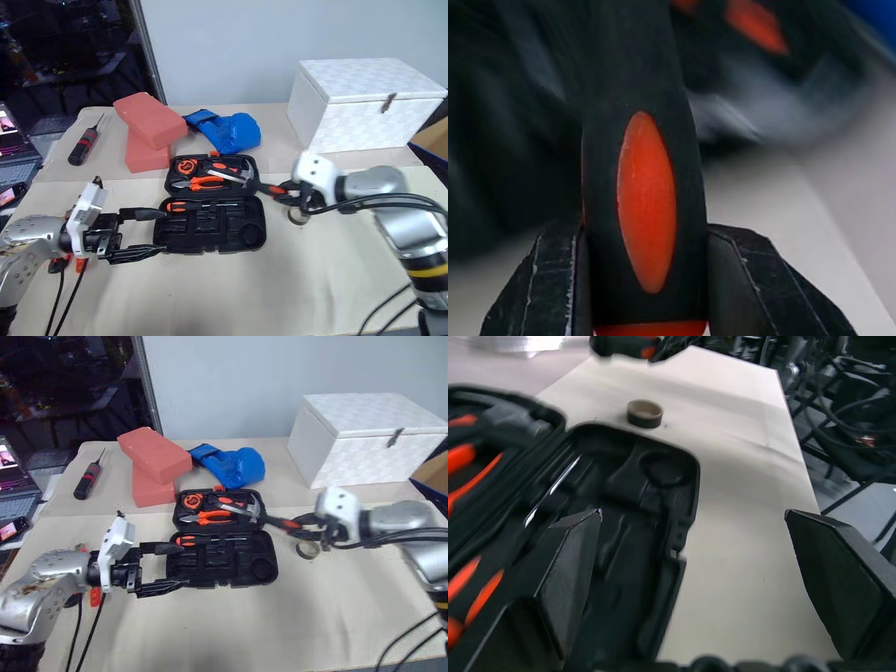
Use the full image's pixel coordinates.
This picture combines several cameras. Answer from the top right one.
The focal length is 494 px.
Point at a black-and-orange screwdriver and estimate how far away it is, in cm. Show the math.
Location: (641, 126)
Edge pixels: (583, 146), (696, 143)
Size in pixels = √((696 - 583)² + (146 - 143)²) = 113 px
Physical size ≈ 2.4 cm
Distance = focal length × physical size / size in pixels = 494 × 2.4 / 113 = 10.5 cm
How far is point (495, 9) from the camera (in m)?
0.20
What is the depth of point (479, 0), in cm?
20.2
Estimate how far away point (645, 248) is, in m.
0.10
